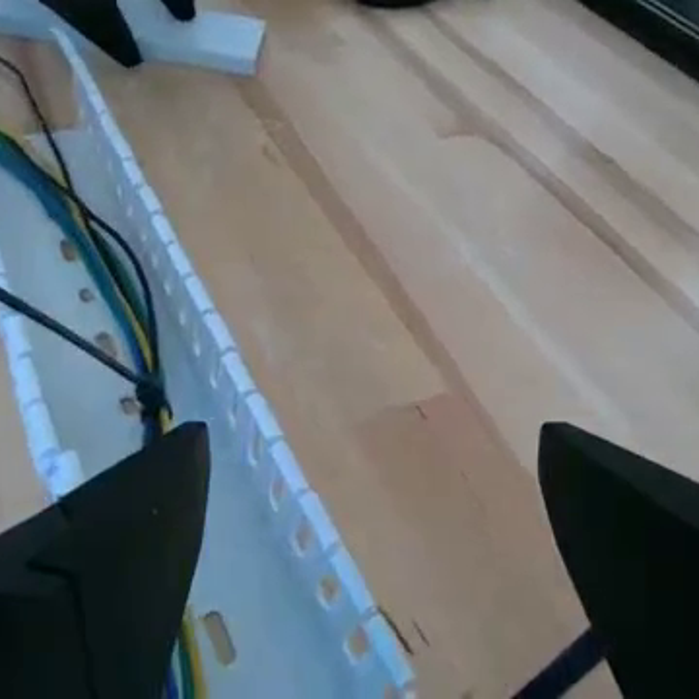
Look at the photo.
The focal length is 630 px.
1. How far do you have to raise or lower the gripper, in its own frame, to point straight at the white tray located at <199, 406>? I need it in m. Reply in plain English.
The up/down move of the end effector in its own frame that lines it up with the white tray located at <199, 406> is 0.031m down.
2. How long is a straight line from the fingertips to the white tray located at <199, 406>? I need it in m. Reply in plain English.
The distance separating the white tray located at <199, 406> from the fingertips is 0.104m.
